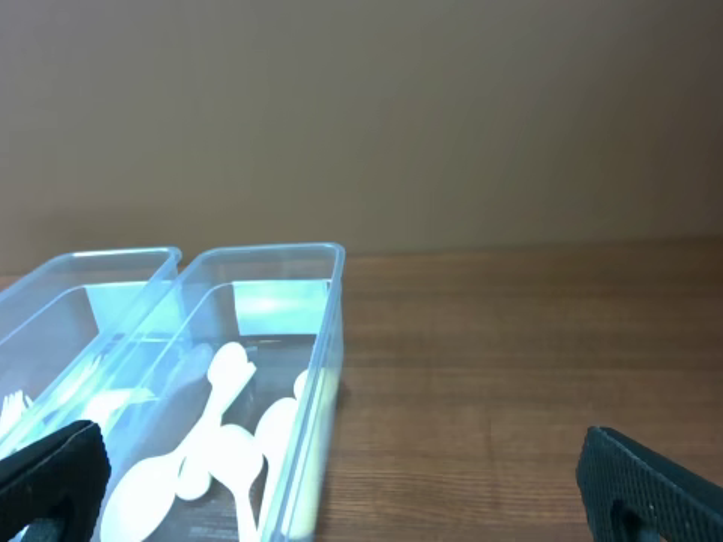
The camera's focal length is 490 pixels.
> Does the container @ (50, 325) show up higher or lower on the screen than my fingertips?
higher
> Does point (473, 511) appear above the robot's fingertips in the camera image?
no
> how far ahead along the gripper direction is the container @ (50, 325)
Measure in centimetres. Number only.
30.1
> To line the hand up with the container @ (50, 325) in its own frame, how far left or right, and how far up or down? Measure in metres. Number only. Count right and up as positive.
(-0.263, -0.156)
